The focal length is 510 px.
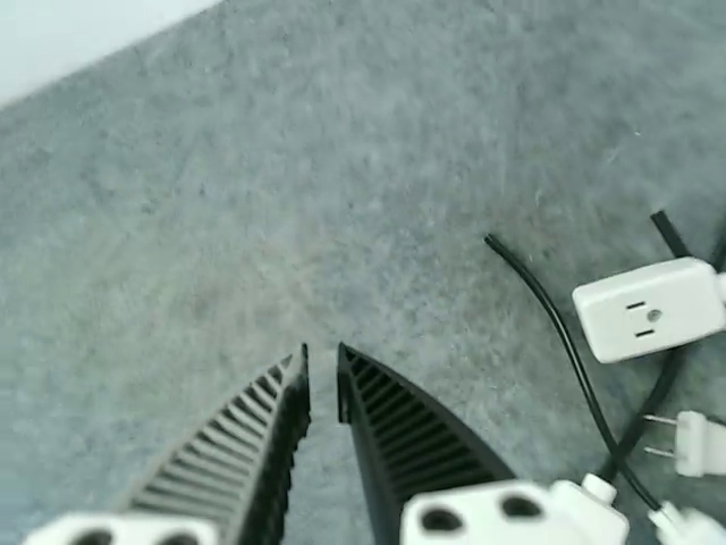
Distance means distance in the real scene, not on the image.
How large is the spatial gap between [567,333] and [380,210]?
0.354 ft

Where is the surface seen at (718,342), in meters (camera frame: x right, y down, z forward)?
(0.147, 0.028, 0.210)

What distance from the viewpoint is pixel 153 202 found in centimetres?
31.2

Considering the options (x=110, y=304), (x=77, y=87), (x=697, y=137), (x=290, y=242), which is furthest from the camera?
(x=77, y=87)

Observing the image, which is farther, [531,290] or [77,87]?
[77,87]

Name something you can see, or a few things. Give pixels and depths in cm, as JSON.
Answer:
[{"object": "white socket", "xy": [647, 308], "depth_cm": 19.9}]

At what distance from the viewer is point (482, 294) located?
0.794 feet

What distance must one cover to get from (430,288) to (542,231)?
0.193 ft

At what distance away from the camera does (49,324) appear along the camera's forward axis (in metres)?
0.315

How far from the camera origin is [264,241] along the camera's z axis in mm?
283

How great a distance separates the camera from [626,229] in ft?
0.752

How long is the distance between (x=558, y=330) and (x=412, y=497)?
0.539ft

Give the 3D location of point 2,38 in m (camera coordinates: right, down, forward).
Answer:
(-0.224, -0.147, 0.317)

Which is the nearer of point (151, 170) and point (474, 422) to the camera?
point (474, 422)

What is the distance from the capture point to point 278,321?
0.270 metres

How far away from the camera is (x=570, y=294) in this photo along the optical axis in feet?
0.757

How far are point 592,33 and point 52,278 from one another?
0.337 metres

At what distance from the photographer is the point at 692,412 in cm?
20.0
